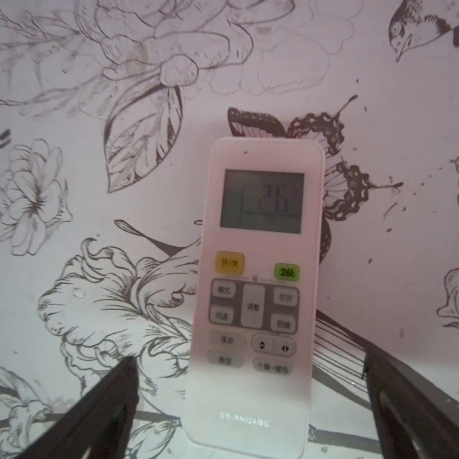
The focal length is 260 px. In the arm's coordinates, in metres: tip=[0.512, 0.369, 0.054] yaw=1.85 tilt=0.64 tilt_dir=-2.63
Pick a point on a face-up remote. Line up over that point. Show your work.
Face-up remote: pixel (248, 378)
Spot straight below the gripper: (256, 352)
Offset right in the image ≈ -0.004 m
Offset up in the image ≈ -0.011 m
Image right, in the arm's axes = (cos(yaw), sin(yaw)) = (cos(1.85), sin(1.85)) = (-0.276, 0.961)
Image up, in the arm's axes = (-sin(yaw), cos(yaw)) = (-0.961, -0.276)
Move = offset right × image right + offset up × image up = -0.004 × (-0.276, 0.961) + (-0.011) × (-0.961, -0.276) = (0.012, -0.001) m
New position = tip + move = (0.512, 0.369) + (0.012, -0.001) = (0.524, 0.368) m
Distance to move = √(0.012² + (-0.001)²) = 0.012 m
Lined up before moving (within 0.02 m)? 0.012 < 0.02, so yes
